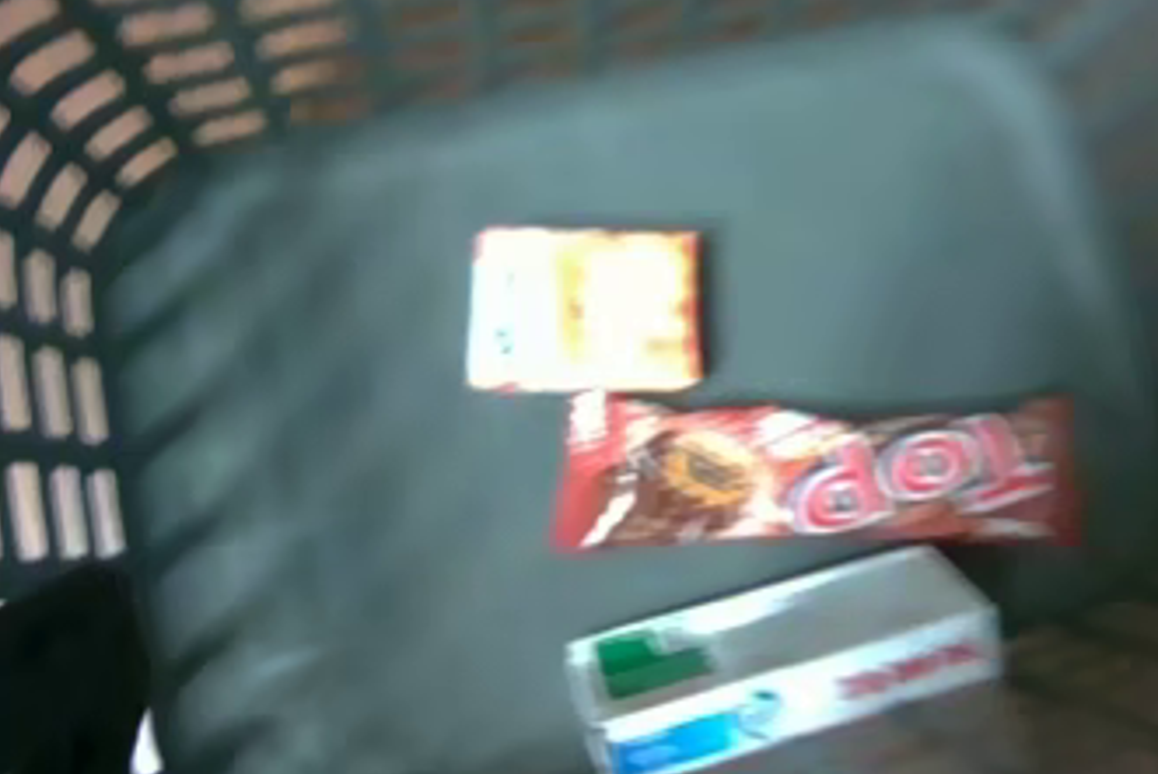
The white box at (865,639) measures 4.8 cm across.
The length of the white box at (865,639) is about 12.6 cm.
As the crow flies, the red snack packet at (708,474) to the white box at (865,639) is 7.3 cm.
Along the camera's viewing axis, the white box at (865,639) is 34.3 cm out.
